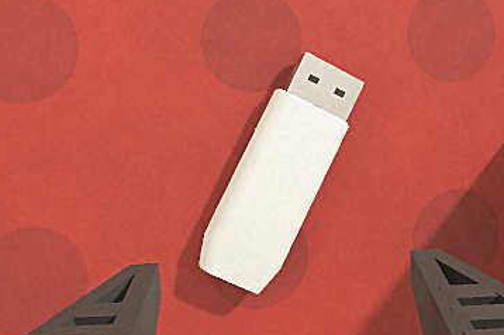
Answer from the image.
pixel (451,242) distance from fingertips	7.1 cm
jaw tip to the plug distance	4.2 cm
